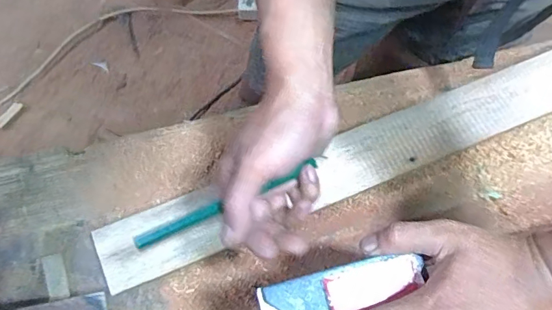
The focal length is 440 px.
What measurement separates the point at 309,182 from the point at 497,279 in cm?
15.1

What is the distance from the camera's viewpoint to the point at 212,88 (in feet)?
4.089

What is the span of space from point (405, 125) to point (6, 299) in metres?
0.494

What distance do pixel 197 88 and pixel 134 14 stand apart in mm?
299

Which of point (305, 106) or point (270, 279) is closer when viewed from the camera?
point (305, 106)

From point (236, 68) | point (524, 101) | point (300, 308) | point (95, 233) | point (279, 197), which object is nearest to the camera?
point (300, 308)

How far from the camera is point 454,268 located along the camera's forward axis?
0.929 feet

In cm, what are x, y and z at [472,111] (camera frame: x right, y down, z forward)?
(24.3, -5.3, 53.8)

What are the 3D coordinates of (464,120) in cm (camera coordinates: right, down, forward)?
(23.2, -4.2, 53.5)

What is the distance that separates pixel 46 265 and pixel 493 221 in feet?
1.703

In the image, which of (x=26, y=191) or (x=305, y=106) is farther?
(x=26, y=191)

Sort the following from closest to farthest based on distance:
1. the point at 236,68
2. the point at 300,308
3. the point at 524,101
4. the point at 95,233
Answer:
the point at 300,308, the point at 95,233, the point at 524,101, the point at 236,68

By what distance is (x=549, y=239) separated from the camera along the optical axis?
0.270 m

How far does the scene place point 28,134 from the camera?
116.7 centimetres

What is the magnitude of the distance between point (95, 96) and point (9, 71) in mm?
265

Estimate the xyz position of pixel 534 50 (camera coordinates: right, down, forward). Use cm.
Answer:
(36.9, -14.9, 62.3)

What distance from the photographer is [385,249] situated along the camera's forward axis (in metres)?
0.308

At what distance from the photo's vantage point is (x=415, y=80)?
58.6 cm

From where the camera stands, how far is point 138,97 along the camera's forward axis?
122.9cm

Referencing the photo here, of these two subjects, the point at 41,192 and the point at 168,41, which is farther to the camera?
the point at 168,41

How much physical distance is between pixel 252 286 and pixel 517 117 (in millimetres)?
379

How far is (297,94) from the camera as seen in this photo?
12.64 inches

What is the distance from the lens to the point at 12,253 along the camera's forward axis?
0.500m
